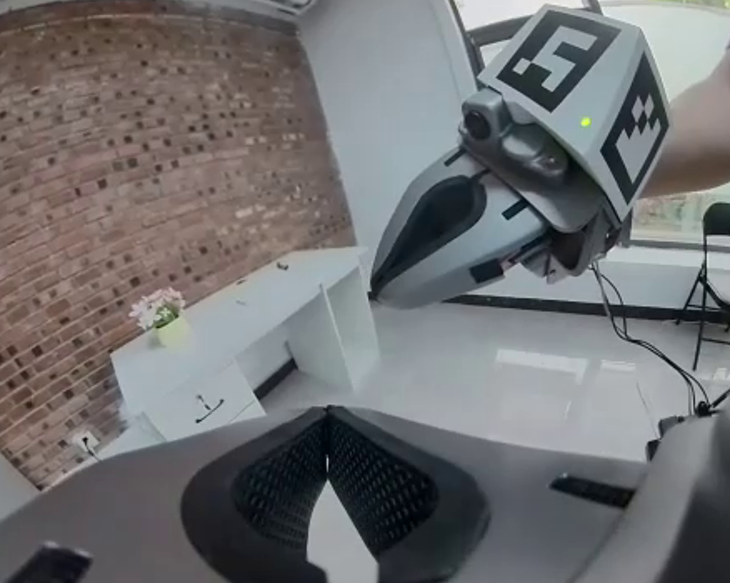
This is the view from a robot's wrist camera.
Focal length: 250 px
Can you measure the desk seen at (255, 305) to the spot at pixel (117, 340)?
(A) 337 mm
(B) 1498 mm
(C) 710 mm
(C)
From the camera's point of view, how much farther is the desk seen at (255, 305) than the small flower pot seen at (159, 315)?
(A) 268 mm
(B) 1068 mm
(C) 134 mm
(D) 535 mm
(A)
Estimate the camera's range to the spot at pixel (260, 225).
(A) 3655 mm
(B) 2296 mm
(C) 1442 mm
(C)
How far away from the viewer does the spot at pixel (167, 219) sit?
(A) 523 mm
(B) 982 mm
(B)
